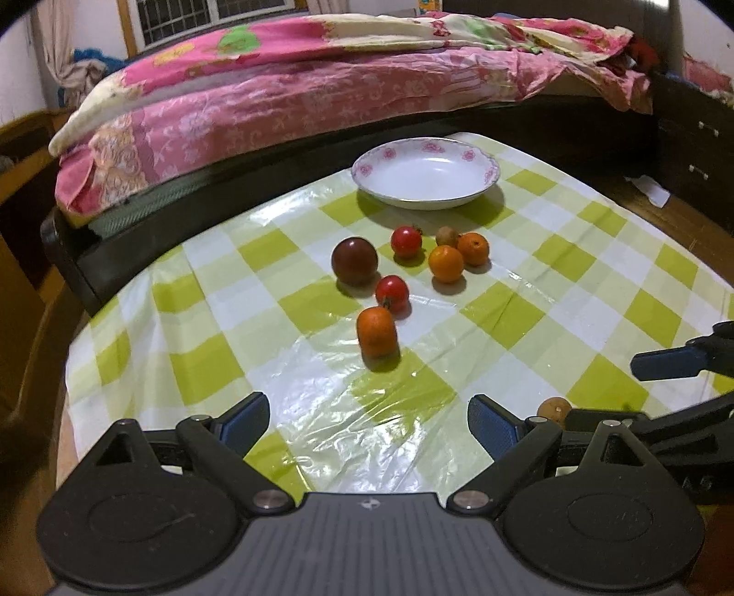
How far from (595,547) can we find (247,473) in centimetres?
7.3

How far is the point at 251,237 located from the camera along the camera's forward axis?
1.258ft

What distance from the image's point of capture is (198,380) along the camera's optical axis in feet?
0.821

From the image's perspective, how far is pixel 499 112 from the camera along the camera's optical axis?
0.542 meters

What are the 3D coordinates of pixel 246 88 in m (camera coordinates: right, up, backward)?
(-0.163, 0.304, -0.357)

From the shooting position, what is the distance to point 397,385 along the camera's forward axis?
237 mm

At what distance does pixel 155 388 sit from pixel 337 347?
0.152 m

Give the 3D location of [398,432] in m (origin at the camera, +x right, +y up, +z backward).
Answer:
(0.020, -0.074, -0.213)

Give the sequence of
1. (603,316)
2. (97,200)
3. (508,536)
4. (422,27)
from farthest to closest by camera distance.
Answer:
(422,27)
(97,200)
(603,316)
(508,536)

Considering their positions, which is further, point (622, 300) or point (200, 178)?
point (200, 178)

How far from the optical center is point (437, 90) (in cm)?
46.0

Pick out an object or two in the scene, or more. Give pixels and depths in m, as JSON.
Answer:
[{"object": "worktop", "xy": [596, 294], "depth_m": 0.271}, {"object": "red tomato", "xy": [392, 294], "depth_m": 0.274}, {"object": "white bowl", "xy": [426, 171], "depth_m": 0.433}, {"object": "dark plum", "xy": [354, 260], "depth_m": 0.292}, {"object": "small brown fruit", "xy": [446, 236], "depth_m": 0.320}, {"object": "bed", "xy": [275, 92], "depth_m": 0.370}]

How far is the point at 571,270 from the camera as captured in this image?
0.294m

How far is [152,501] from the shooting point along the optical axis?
0.050m

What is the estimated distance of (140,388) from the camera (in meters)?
0.228

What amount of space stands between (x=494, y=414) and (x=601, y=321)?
0.211 meters

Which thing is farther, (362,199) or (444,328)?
(362,199)

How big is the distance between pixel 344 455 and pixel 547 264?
0.852 feet
